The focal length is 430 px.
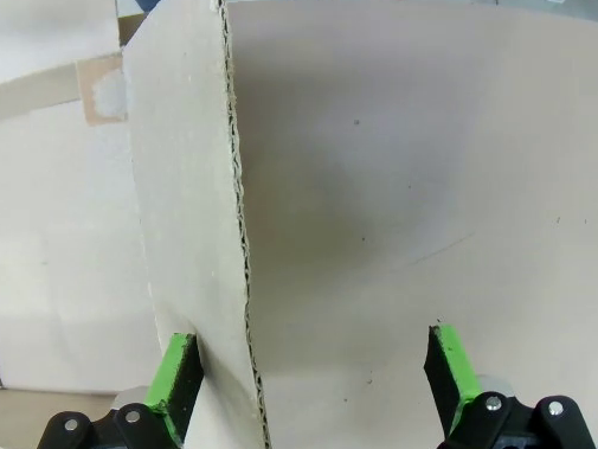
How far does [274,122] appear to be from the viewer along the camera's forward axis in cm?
29.9

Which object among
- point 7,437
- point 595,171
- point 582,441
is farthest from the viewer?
point 595,171

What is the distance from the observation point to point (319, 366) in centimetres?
33.2

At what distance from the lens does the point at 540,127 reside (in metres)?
0.305

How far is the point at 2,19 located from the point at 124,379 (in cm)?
28.6

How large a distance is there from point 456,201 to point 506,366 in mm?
161

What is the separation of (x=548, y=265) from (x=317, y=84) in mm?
245

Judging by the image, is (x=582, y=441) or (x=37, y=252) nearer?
(x=582, y=441)

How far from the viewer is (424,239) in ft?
1.040

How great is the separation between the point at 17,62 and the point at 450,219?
31.3 cm

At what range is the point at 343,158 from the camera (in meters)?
0.306

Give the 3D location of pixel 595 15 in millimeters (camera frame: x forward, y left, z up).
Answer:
(1017, -954, 665)

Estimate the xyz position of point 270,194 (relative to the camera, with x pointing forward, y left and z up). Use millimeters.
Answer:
(308, 21, 21)

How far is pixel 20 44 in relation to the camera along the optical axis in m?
0.184

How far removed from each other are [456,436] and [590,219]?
0.328 metres

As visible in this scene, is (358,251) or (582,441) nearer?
(582,441)

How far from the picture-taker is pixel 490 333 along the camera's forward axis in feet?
1.089

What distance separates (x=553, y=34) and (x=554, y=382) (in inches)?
12.58

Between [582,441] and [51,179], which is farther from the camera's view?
[51,179]

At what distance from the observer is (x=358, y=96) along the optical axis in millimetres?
298

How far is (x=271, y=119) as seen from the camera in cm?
29.9

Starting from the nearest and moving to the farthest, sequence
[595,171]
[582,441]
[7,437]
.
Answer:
[582,441] < [7,437] < [595,171]

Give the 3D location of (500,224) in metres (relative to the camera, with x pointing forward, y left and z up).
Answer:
(0.317, -0.161, 0.000)
